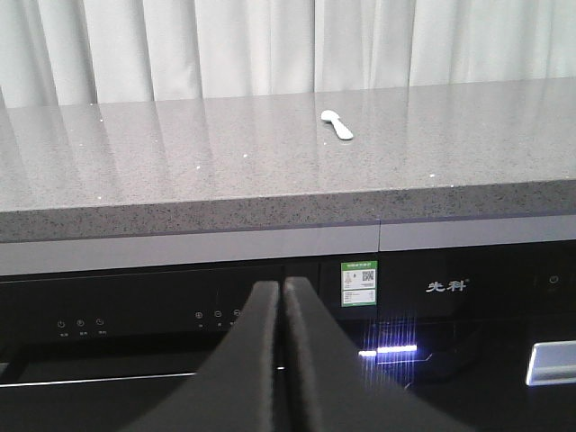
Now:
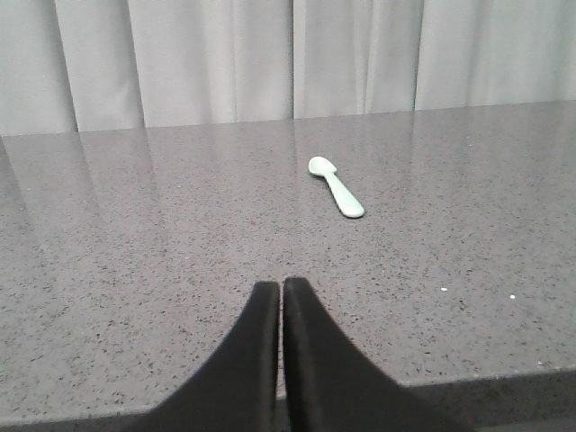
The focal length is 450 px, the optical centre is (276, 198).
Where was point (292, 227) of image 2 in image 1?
[307, 144]
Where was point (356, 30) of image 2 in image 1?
[363, 24]
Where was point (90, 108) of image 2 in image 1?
[164, 83]
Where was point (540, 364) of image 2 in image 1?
[425, 184]
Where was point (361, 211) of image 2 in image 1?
[351, 136]
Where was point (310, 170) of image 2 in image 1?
[322, 118]
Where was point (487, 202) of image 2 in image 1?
[433, 132]
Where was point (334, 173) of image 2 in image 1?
[338, 119]
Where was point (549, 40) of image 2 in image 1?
[516, 30]
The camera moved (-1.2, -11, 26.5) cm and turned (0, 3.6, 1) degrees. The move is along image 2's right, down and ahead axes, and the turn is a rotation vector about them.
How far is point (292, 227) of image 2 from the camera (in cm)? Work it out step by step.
In image 1: (307, 144)
Lens distortion: small
Corrected for the turn = (307, 144) rotated by (0, -3.6, -1) degrees = (278, 144)
Disparity in y = 144 - 227 = -83 px
Pixels from centre = 144 - 198 = -54 px
Depth = (focal length × move down - pixels from centre × move ahead) / disparity = (450 × (-11) - (-54) × 26.5) / (-83) = (-4950 - (-1431)) / (-83) = -3519 / (-83) = 42.4 cm
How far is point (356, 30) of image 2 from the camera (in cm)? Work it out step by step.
In image 1: (363, 24)
Lens distortion: small
Corrected for the turn = (363, 24) rotated by (0, -3.6, -1) degrees = (331, 24)
Disparity in x = 331 - 356 = -25 px
Pixels from centre = 331 - 276 = 55 px
Depth = (focal length × move right - pixels from centre × move ahead) / disparity = (450 × (-1.2) - 55 × 26.5) / (-25) = (-540 - 1457.5) / (-25) = -1997.5 / (-25) = 79.9 cm
